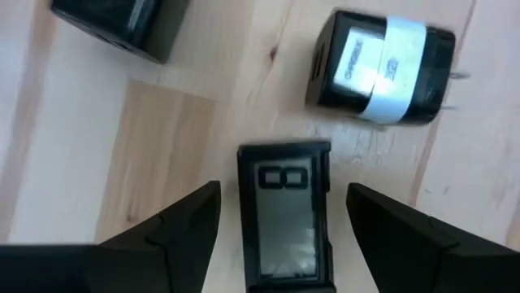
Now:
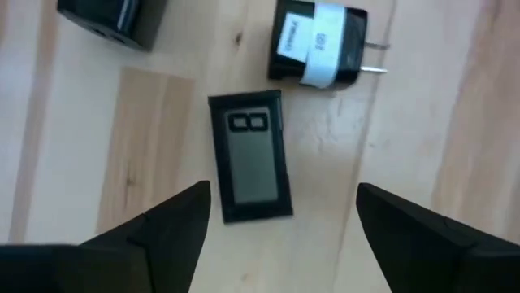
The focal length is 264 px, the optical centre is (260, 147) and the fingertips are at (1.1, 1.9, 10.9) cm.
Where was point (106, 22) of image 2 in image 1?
[112, 28]
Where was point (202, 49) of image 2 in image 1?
[228, 64]
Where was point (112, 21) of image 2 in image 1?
[119, 27]
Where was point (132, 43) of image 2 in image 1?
[142, 53]
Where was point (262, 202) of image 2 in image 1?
[296, 276]
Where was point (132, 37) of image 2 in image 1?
[143, 47]
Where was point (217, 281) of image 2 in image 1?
out of view
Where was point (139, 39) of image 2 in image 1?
[152, 50]
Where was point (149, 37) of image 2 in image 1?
[165, 48]
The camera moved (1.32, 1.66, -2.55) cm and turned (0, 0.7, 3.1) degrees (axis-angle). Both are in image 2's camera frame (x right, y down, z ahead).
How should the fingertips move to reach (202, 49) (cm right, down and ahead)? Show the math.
Same point in image 1: (228, 64)
Lens distortion: small
With the camera's turn undone = (228, 64) rotated by (0, -0.7, -3.1) degrees = (220, 66)
Parallax in x = 220 - 202 = 18 px
Pixels from centre = 220 - 260 = -40 px
Depth = (focal length · move right - pixels from centre · move ahead) / parallax = (264 · 1.32 - (-40) · (-2.55)) / 18 = (348.48 - 102) / 18 = 246.48 / 18 = 13.7 cm
Right of the camera = (x - centre x) · depth / focal length = (202 - 260) · 13.7 / 264 = -3.0 cm
Down from the camera = (y - centre y) · depth / focal length = (49 - 147) · 13.7 / 264 = -5.1 cm
Offset = (right, down, depth) - fingertips = (-3.0, -5.1, 13.7) - (1.1, 1.9, 10.9) = (-4.1, -7.0, 2.8) cm
Is that point where the fingertips would close? no
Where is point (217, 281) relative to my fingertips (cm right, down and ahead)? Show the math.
Same point in image 1: out of view, so can't triangulate
Depth by eye ≈ 14.6 cm
Right of the camera = (x - centre x) · depth / focal length = (217 - 260) · 14.6 / 264 = -2.4 cm
Down from the camera = (y - centre y) · depth / focal length = (281 - 147) · 14.6 / 264 = 7.4 cm
Offset = (right, down, depth) - fingertips = (-2.4, 7.4, 14.6) - (1.1, 1.9, 10.9) = (-3.5, 5.5, 3.7) cm
Is that point where the fingertips would close? no
